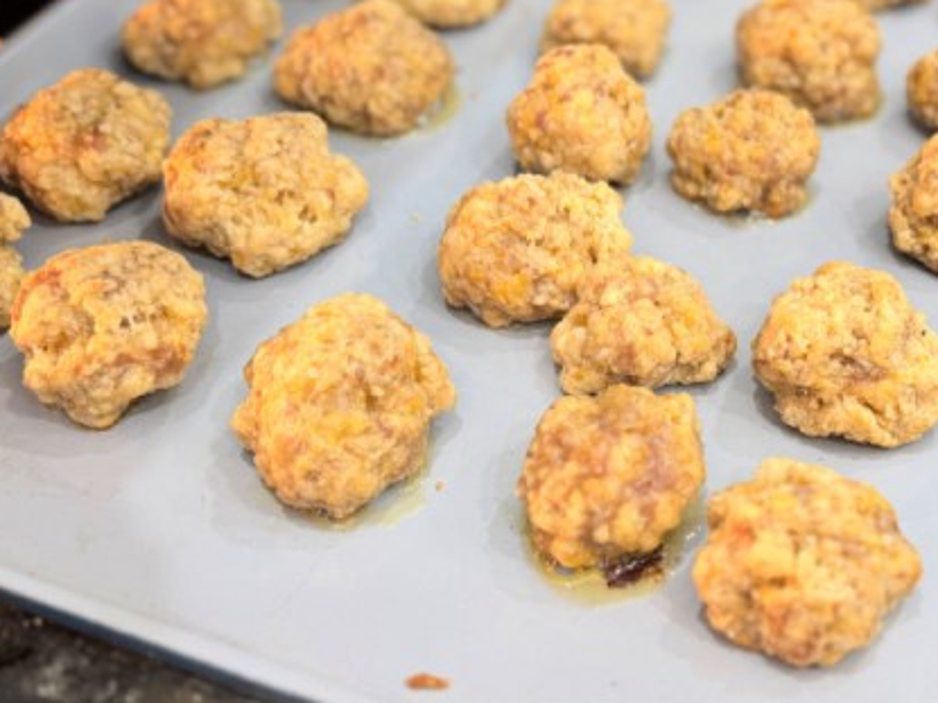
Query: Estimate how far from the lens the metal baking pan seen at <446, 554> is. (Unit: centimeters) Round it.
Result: 41 cm
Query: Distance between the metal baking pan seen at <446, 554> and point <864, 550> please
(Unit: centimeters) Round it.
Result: 8 cm
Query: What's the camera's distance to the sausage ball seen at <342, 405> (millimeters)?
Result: 413 mm
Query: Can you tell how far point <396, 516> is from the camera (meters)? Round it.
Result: 0.42 m
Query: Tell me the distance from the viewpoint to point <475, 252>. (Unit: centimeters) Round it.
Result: 46 cm
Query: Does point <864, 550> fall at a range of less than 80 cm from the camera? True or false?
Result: True
